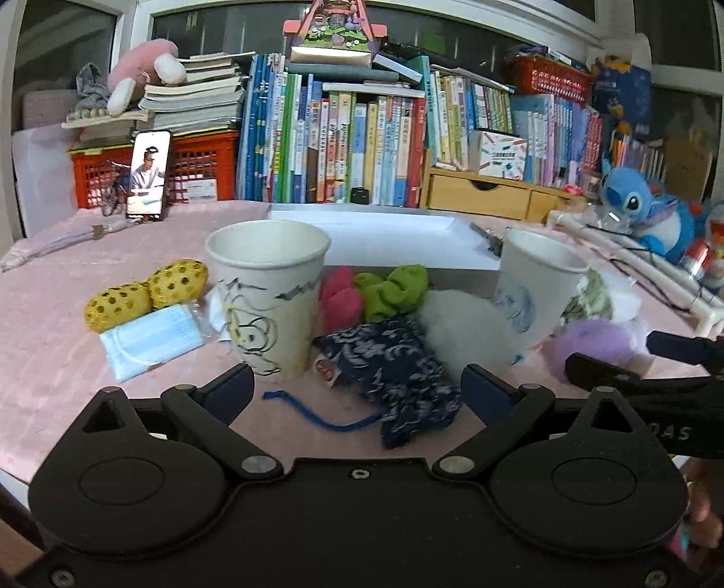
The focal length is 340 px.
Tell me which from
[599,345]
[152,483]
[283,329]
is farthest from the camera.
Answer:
[599,345]

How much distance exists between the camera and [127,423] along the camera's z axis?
6.4 cm

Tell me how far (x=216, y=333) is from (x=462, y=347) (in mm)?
181

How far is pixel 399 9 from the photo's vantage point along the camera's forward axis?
25.91 inches

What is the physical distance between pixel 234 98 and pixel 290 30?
0.245m

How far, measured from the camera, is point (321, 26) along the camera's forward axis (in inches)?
22.20

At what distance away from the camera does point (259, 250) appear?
0.225 m

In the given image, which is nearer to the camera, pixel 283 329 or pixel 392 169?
pixel 283 329

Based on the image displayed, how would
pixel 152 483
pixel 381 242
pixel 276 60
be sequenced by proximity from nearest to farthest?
pixel 152 483, pixel 381 242, pixel 276 60

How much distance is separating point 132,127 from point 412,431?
2.273 ft

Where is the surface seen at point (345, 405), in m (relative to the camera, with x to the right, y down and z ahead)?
(-0.009, 0.075, 0.201)

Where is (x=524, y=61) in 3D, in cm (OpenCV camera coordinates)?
(40.0, -54.5, 61.9)

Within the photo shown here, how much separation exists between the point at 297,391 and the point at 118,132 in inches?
25.06

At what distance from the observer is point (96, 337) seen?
21.9 cm

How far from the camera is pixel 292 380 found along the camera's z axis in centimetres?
21.6

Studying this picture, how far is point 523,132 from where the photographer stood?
2.142ft

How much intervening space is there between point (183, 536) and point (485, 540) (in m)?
0.048

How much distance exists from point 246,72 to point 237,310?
0.567 m

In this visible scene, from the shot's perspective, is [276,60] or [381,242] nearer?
[381,242]

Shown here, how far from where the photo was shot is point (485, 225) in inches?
24.31

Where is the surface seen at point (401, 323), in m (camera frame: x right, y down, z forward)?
(0.028, 0.026, 0.225)

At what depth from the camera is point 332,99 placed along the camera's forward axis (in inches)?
23.15

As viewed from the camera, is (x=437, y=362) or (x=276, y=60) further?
(x=276, y=60)
